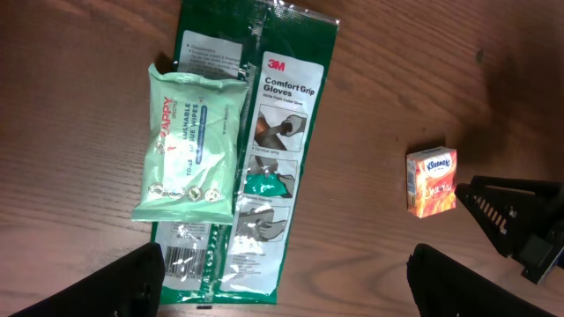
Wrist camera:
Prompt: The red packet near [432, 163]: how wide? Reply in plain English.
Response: The red packet near [432, 163] measures 5.8 centimeters across.

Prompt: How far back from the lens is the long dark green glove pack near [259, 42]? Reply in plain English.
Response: The long dark green glove pack near [259, 42] lies at roughly 25.0 centimeters from the camera.

